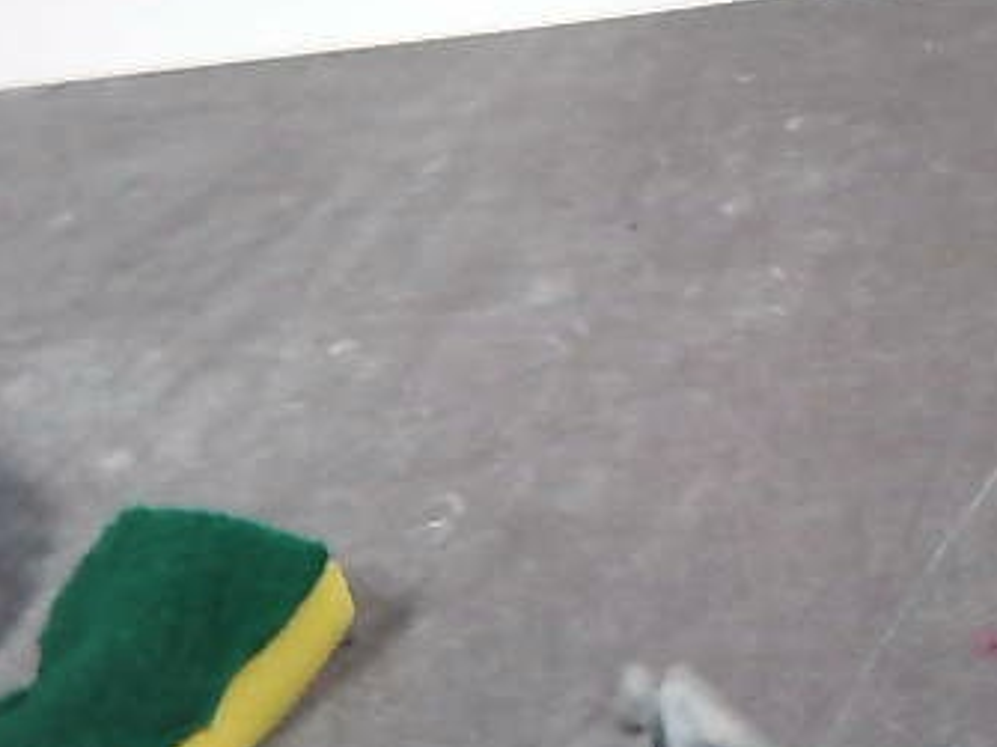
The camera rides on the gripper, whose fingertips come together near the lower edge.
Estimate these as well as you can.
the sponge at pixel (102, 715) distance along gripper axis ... 0.131 m
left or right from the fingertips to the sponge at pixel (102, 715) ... left
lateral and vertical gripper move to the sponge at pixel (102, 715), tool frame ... left by 0.118 m, then down by 0.082 m
